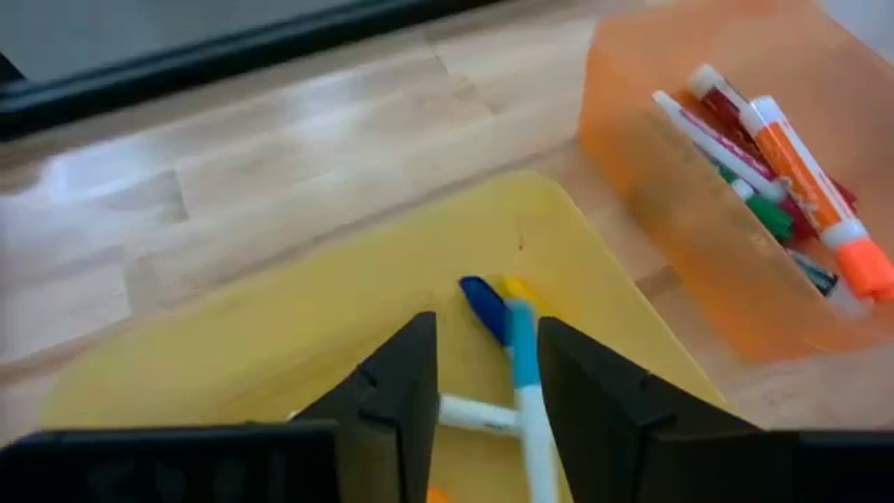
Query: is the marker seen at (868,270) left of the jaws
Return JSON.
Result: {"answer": false}
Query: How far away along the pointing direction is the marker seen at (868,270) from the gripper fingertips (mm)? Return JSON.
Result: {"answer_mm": 93}
